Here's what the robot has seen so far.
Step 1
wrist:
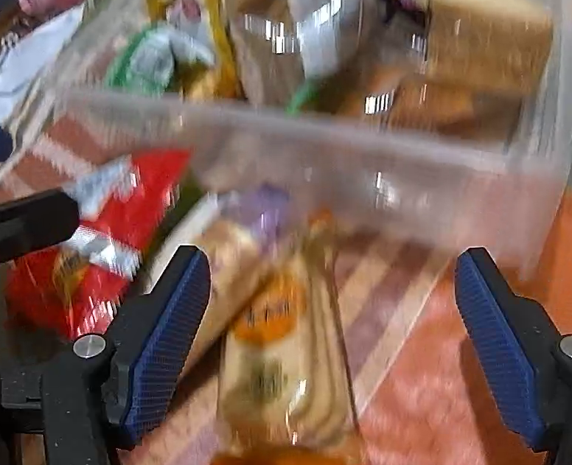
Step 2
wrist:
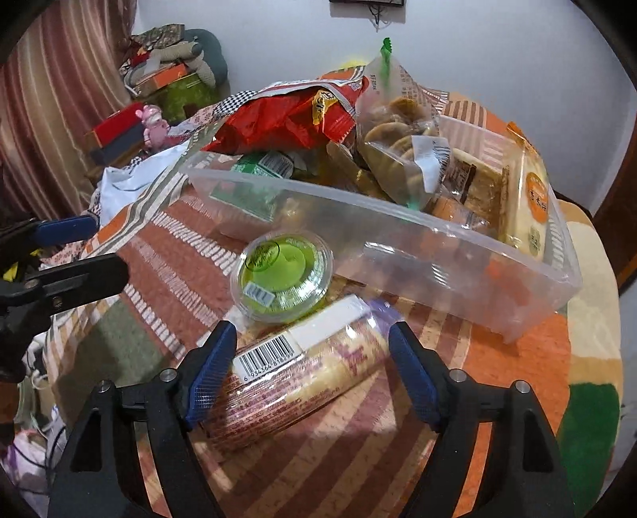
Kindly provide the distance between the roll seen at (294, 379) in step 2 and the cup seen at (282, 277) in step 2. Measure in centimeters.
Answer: 5.1 cm.
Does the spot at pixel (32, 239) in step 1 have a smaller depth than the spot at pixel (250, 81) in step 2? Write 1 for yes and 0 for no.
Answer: 1
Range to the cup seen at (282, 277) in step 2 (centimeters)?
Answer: 12.5 cm.
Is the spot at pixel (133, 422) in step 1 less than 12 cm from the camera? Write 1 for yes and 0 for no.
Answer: 1
